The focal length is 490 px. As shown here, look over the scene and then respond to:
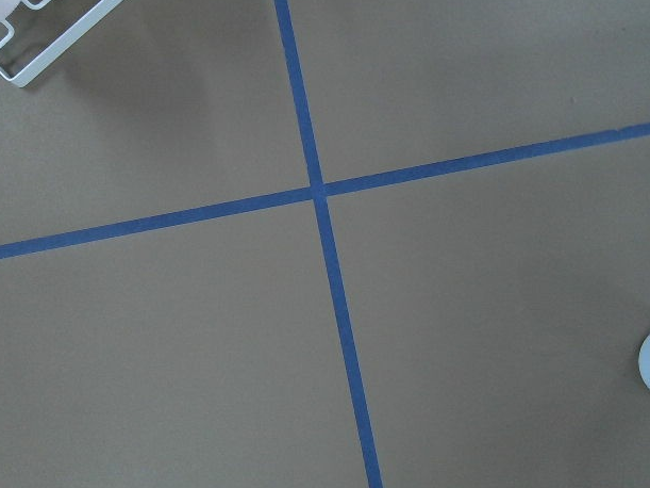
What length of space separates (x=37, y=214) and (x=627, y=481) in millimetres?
481

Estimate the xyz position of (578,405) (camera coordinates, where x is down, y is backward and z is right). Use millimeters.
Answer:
(120, -366, 189)

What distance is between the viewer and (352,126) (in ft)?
1.228

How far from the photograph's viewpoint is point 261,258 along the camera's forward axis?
0.369m

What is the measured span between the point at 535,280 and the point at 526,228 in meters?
0.040

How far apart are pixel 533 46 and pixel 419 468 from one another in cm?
33.0

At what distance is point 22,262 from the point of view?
36.6 cm

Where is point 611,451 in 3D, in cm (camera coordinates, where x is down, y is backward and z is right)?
(15.4, -36.5, 21.3)

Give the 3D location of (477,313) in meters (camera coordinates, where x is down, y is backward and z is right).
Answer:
(0.052, -0.369, 0.114)

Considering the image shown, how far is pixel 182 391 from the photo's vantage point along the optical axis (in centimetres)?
36.3

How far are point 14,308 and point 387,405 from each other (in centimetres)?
28.4

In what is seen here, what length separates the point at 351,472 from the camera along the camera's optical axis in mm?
362

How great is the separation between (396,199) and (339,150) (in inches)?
2.22

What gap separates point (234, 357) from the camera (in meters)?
0.365

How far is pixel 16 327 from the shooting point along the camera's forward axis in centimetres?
36.4

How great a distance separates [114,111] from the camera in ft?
1.223

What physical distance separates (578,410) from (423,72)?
278 millimetres

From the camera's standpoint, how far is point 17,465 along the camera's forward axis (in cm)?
36.0
